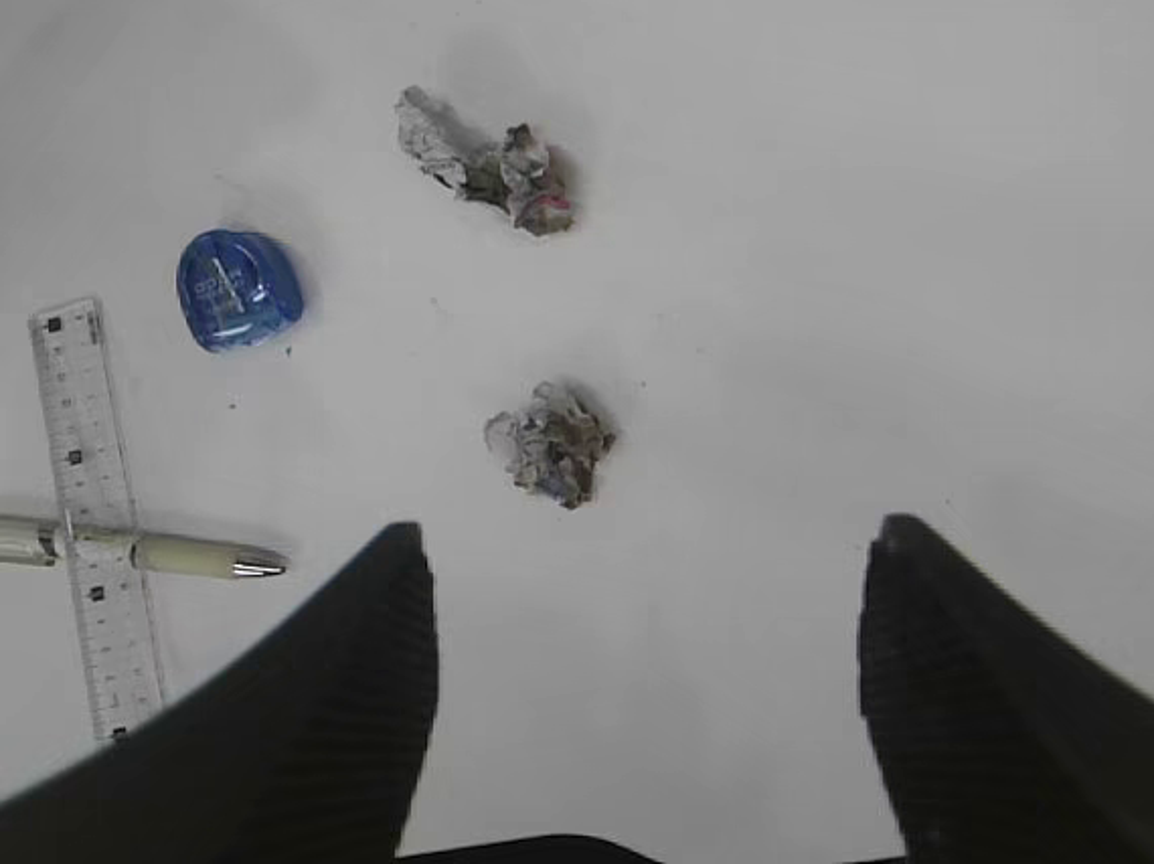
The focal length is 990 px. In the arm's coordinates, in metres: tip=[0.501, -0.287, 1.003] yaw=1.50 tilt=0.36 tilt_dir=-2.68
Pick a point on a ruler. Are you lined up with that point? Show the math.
Ruler: at (88, 454)
Where the gripper would land: (751, 339)
Offset right in the picture: about -0.242 m
Offset up in the picture: about -0.045 m
Picture right, in the arm's axes = (cos(yaw), sin(yaw)) = (cos(1.50), sin(1.50)) = (0.071, 0.997)
Picture up, in the arm's axes = (-sin(yaw), cos(yaw)) = (-0.997, 0.071)
Move = offset right * picture right + offset up * picture up = -0.242 * (0.071, 0.997) + (-0.045) * (-0.997, 0.071) = (0.028, -0.244) m
New position = tip + move = (0.501, -0.287) + (0.028, -0.244) = (0.529, -0.531) m
Distance to move = sqrt(0.028^2 + (-0.244)^2) = 0.246 m
Lined up (within 0.02 m)? 0.246 >= 0.02, so no
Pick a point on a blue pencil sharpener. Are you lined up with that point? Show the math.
Blue pencil sharpener: at (235, 282)
Where the gripper would land: (751, 339)
Offset right in the picture: about -0.175 m
Offset up in the picture: about 0.019 m
Picture right, in the arm's axes = (cos(yaw), sin(yaw)) = (cos(1.50), sin(1.50)) = (0.071, 0.997)
Picture up, in the arm's axes = (-sin(yaw), cos(yaw)) = (-0.997, 0.071)
Move = offset right * picture right + offset up * picture up = -0.175 * (0.071, 0.997) + 0.019 * (-0.997, 0.071) = (-0.031, -0.173) m
New position = tip + move = (0.501, -0.287) + (-0.031, -0.173) = (0.470, -0.460) m
Distance to move = sqrt((-0.031)^2 + (-0.173)^2) = 0.176 m
Lined up (within 0.02 m)? 0.176 >= 0.02, so no
